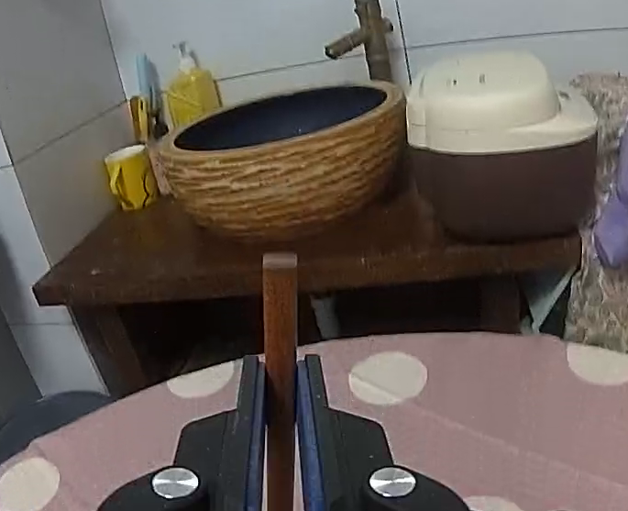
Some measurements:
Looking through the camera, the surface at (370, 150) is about 72.2 cm away.
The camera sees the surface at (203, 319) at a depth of 104.3 cm.
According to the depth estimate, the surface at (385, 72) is 94.0 cm from the camera.
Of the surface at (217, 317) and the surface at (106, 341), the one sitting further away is the surface at (217, 317).
